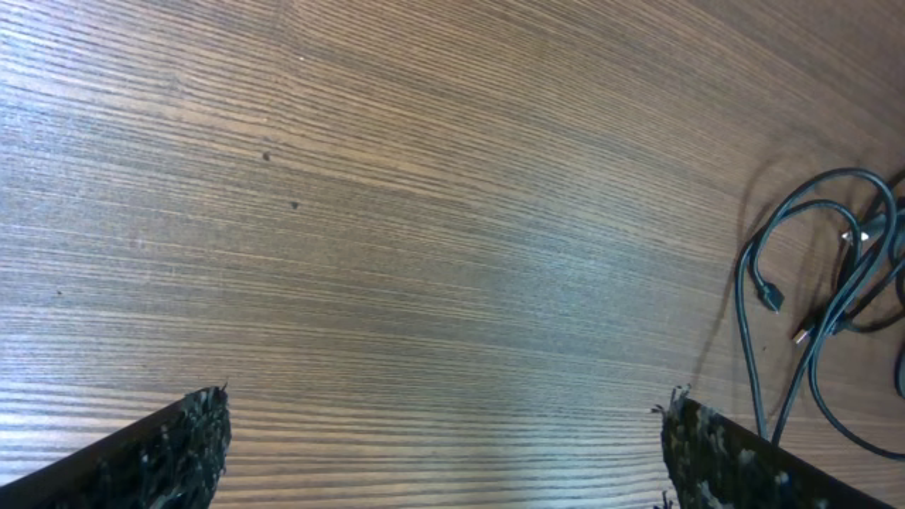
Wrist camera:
how far left-right is the small plug at column 771, row 297 relative to the hand
Round it.
Answer:
Right: 25 centimetres
Suppose you drive the end effector forward by 51 centimetres. Would you still come up short of the small plug at column 771, row 297?
Answer:
No
